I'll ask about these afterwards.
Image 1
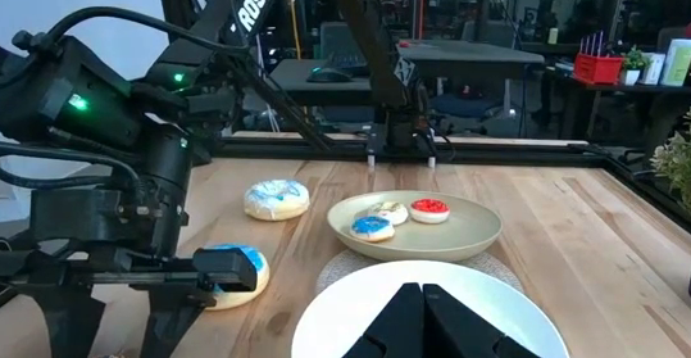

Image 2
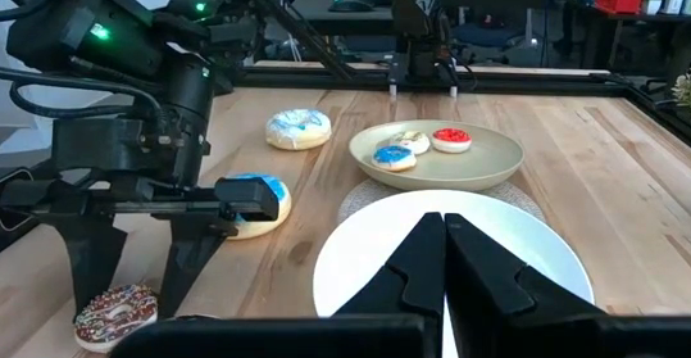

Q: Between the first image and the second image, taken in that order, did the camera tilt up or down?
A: down
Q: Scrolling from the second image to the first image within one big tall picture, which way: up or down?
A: up
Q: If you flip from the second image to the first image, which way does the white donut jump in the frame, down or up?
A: down
